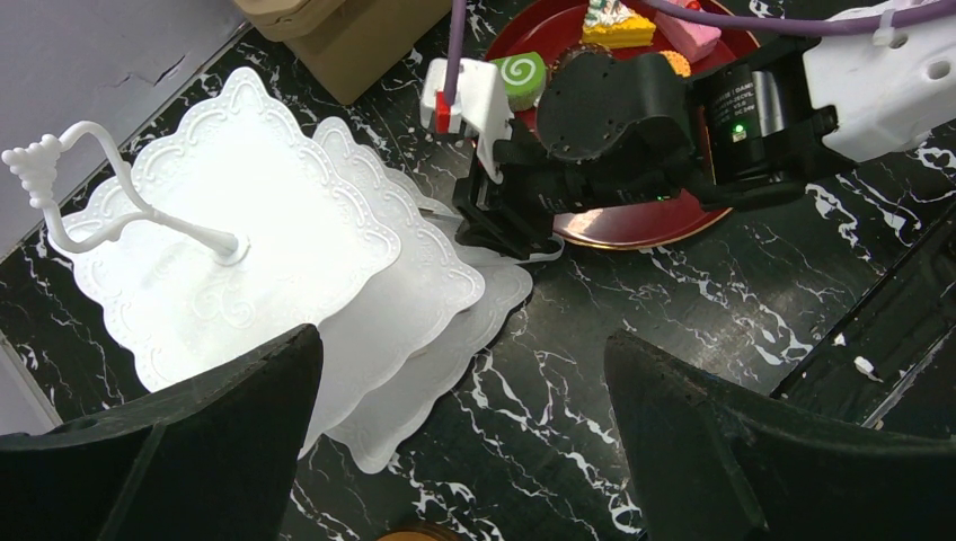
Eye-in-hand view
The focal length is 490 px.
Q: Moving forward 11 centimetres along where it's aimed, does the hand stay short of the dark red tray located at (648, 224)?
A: Yes.
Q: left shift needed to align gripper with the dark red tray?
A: No.
